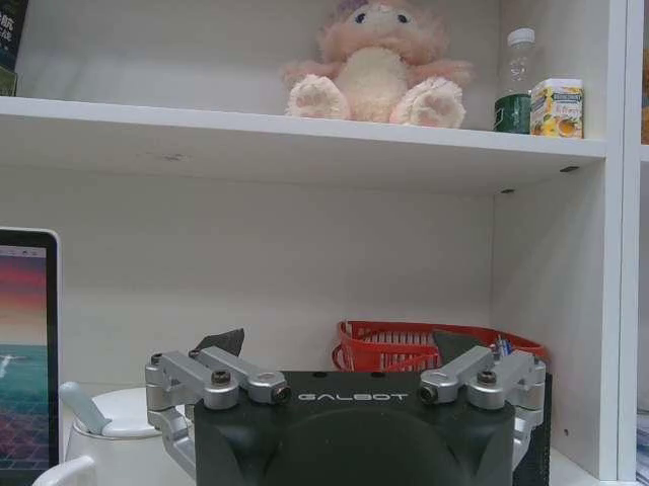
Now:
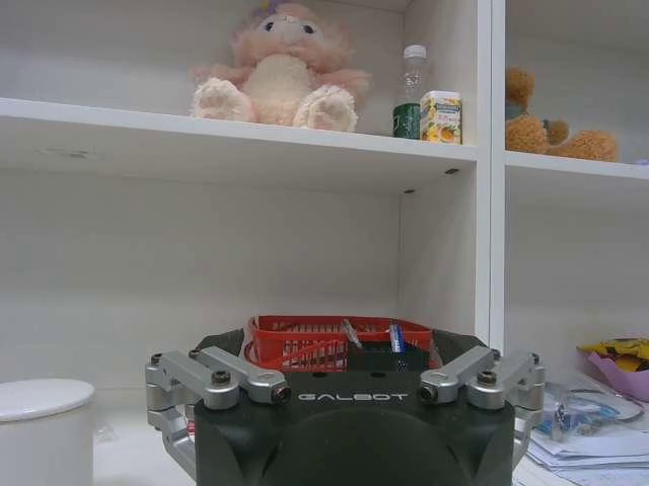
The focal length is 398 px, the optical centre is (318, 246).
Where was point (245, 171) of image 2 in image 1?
[336, 171]
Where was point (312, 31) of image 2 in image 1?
[406, 21]
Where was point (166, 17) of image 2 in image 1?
[252, 16]
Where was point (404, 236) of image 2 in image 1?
[499, 239]
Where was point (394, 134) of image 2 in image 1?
[498, 129]
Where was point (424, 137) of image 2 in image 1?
[537, 131]
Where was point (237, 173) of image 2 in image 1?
[326, 173]
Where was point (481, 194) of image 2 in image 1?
[610, 196]
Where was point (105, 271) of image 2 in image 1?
[194, 272]
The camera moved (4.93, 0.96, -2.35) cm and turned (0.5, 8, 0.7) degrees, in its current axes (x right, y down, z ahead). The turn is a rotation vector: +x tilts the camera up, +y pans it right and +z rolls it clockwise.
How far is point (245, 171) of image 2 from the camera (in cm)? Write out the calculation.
Same point in image 1: (336, 171)
Lens distortion: small
Corrected for the turn = (336, 171) rotated by (-0.5, -8, -0.7) degrees = (279, 174)
Parallax in x = 279 - 245 = 34 px
Pixels from centre = 279 - 318 = -39 px
Depth = (focal length · move right - pixels from centre · move ahead) / parallax = (398 · 4.93 - (-39) · (-2.35)) / 34 = (1962.14 - 91.65) / 34 = 1870.49 / 34 = 55.0 cm
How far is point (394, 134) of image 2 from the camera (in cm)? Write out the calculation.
Same point in image 1: (498, 129)
Lens distortion: small
Corrected for the turn = (498, 129) rotated by (-0.5, -8, -0.7) degrees = (433, 137)
Parallax in x = 433 - 394 = 39 px
Pixels from centre = 433 - 318 = 115 px
Depth = (focal length · move right - pixels from centre · move ahead) / parallax = (398 · 4.93 - 115 · (-2.35)) / 39 = (1962.14 - (-270.25)) / 39 = 2232.39 / 39 = 57.2 cm
